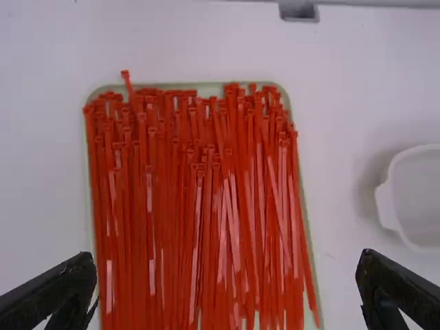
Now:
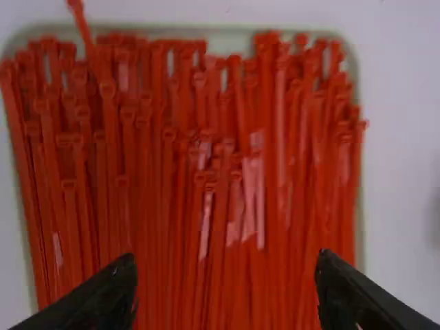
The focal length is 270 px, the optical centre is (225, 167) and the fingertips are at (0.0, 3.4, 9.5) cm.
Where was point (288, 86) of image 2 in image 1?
[245, 112]
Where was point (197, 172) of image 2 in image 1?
[192, 163]
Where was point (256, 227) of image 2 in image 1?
[231, 197]
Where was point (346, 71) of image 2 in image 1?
[282, 103]
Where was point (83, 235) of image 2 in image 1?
[125, 200]
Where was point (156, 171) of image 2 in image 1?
[168, 163]
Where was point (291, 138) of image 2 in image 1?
[250, 143]
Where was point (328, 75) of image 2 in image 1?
[271, 106]
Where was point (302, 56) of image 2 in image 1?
[254, 95]
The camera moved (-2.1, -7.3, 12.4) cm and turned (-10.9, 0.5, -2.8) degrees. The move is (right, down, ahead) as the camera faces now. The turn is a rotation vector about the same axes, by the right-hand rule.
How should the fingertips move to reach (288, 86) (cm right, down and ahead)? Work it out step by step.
Match in image 1: (245, 112)
Lens distortion: small
With the camera's turn undone = (245, 112) rotated by (10.9, -0.5, 2.8) degrees = (248, 57)
Disparity in x = 248 - 288 = -40 px
Pixels from centre = 248 - 225 = 23 px
Depth = (focal length * move right - pixels from centre * move ahead) / disparity = (270 * (-2.1) - 23 * 12.4) / (-40) = (-567 - 285.2) / (-40) = -852.2 / (-40) = 21.3 cm
Right of the camera = (x - centre x) * depth / focal length = (288 - 225) * 21.3 / 270 = 5.0 cm
Down from the camera = (y - centre y) * depth / focal length = (86 - 167) * 21.3 / 270 = -6.4 cm
Offset = (right, down, depth) - fingertips = (5.0, -6.4, 21.3) - (0.0, 3.4, 9.5) = (5.0, -9.8, 11.8) cm
Between the fingers? no
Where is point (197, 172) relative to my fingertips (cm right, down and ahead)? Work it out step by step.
Match in image 1: (192, 163)
Lens distortion: small
With the camera's turn undone = (192, 163) rotated by (10.9, -0.5, 2.8) degrees = (190, 109)
Disparity in y = 109 - 172 = -63 px
Pixels from centre = 109 - 167 = -58 px
Depth = (focal length * move down - pixels from centre * move ahead) / disparity = (270 * (-7.3) - (-58) * 12.4) / (-63) = (-1971 - (-719.2)) / (-63) = -1251.8 / (-63) = 19.9 cm
Right of the camera = (x - centre x) * depth / focal length = (197 - 225) * 19.9 / 270 = -2.1 cm
Down from the camera = (y - centre y) * depth / focal length = (172 - 167) * 19.9 / 270 = 0.4 cm
Offset = (right, down, depth) - fingertips = (-2.1, 0.4, 19.9) - (0.0, 3.4, 9.5) = (-2.1, -3.0, 10.4) cm
Between the fingers? no
